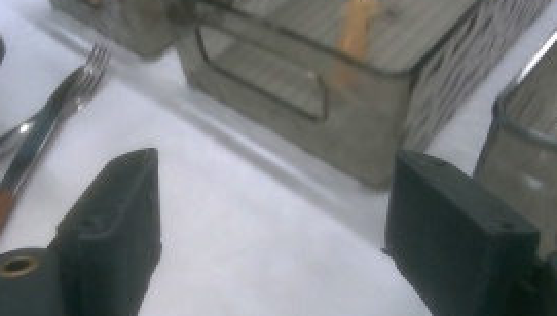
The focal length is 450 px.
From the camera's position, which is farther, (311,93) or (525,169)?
(311,93)

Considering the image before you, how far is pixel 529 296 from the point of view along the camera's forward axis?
7.2 cm

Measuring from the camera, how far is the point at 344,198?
0.225 m

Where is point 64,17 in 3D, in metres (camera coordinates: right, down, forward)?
(-0.180, -0.119, 0.358)

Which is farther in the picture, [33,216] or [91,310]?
[33,216]

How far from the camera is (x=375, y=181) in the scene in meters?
0.220

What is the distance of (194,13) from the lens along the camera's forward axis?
0.733ft

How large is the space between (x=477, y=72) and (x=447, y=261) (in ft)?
0.614

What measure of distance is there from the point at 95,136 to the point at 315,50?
15.7cm

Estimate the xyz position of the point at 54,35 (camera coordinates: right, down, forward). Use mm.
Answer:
(-181, -99, 343)

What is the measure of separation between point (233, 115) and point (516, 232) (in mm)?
209

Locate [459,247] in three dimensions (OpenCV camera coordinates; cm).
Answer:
(3.0, 1.5, 7.9)

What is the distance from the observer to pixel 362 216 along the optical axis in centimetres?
21.8

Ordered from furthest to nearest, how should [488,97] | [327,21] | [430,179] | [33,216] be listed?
[327,21]
[488,97]
[33,216]
[430,179]

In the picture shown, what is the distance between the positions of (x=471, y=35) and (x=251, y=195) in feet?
0.408

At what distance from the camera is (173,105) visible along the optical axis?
0.279 metres

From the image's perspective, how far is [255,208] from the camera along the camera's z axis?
225 mm

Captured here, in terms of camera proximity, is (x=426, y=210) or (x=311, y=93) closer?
(x=426, y=210)

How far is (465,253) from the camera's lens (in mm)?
77

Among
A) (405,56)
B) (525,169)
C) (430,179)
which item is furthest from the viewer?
(405,56)

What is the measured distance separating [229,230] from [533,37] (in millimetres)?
219

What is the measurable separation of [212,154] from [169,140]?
0.030 meters

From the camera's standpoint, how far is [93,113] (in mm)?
281
